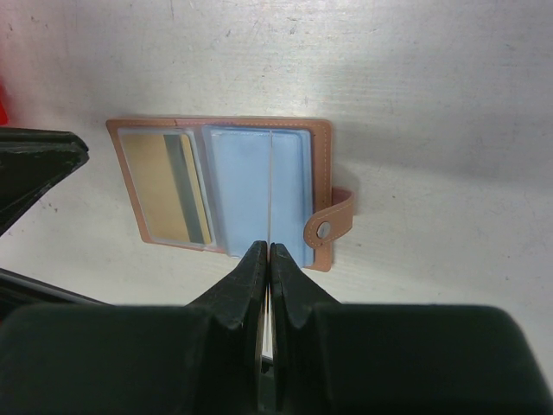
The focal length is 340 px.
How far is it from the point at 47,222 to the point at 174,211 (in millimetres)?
169

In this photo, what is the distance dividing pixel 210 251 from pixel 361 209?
122mm

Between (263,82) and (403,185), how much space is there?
3.86 inches

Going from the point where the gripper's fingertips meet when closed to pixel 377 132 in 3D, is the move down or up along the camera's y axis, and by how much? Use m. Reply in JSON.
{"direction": "up", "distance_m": 0.058}

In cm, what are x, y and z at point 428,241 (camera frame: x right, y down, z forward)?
(9.2, 2.1, 20.3)

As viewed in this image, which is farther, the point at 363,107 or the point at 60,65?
the point at 60,65

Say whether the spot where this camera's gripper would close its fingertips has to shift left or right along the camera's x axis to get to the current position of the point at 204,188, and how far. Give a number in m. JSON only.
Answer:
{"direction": "left", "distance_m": 0.045}

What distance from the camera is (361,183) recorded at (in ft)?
0.657

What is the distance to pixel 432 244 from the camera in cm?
20.3

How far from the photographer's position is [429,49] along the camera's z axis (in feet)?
0.513

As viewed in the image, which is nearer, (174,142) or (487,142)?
(487,142)

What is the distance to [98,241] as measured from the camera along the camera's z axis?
12.53 inches

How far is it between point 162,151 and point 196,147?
0.029 m

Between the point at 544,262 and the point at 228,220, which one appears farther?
the point at 228,220

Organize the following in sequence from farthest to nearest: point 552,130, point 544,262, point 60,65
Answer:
point 60,65 → point 544,262 → point 552,130

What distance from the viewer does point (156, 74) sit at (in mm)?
212

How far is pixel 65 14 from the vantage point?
0.213m

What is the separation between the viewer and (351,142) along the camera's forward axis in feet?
0.624

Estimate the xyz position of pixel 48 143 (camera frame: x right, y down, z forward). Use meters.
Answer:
(-0.117, -0.033, 0.174)

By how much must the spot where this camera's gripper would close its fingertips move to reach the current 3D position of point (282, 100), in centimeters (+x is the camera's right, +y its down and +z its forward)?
(0.7, -7.9, 4.3)

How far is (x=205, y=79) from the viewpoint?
0.202m

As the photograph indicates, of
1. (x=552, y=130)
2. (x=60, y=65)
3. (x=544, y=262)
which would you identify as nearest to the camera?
(x=552, y=130)

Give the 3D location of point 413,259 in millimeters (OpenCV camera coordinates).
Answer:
(87, 34, 213)

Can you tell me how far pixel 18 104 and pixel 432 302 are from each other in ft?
1.123

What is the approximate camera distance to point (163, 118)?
22.4cm

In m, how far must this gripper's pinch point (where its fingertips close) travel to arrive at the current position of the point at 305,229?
0.032

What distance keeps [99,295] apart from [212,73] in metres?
0.285
